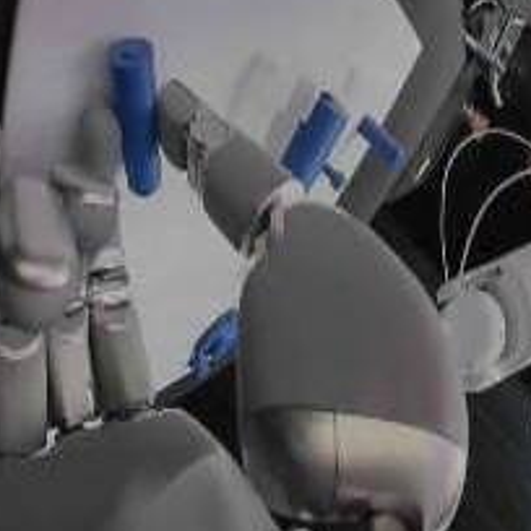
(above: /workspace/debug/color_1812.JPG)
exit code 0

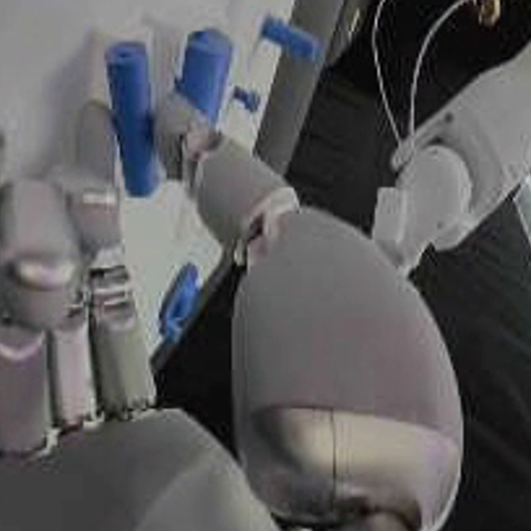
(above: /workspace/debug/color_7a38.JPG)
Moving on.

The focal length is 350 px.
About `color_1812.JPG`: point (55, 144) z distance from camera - 10 cm
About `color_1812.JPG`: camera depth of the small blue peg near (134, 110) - 11 cm
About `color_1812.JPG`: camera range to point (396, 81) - 34 cm
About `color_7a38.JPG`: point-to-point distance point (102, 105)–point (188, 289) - 25 cm
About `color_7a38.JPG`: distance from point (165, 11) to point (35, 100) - 7 cm
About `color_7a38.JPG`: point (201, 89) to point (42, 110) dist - 7 cm
